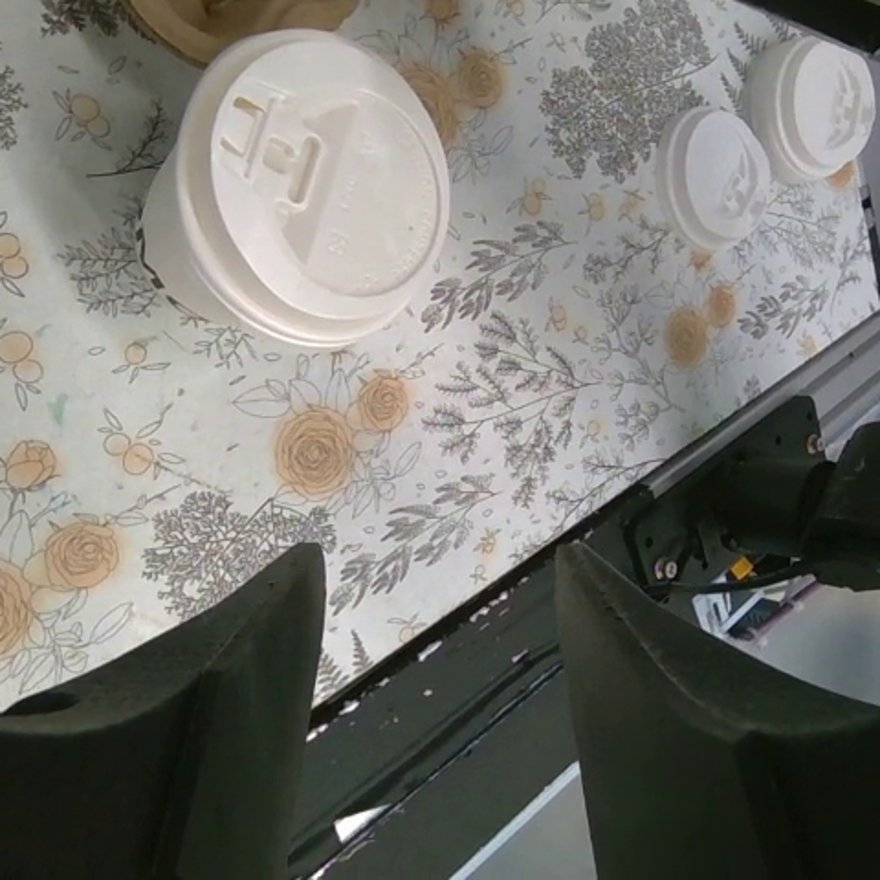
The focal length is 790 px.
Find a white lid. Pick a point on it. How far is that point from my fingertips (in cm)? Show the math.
Where the fingertips would meet: at (443, 548), depth ≈ 14.9 cm
White lid: at (712, 164), depth ≈ 47.9 cm
Ahead = object depth − fingertip depth = 47.9 − 14.9 = 33.0 cm
Right of the fingertips ≈ 15.9 cm
Down from the fingertips ≈ -19.2 cm
Distance = √(ahead² + right² + down²) = √(33.0² + 15.9² + (-19.2)²) = 41.4 cm
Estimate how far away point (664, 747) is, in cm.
7.4
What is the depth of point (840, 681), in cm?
62.1
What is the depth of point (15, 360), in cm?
29.0
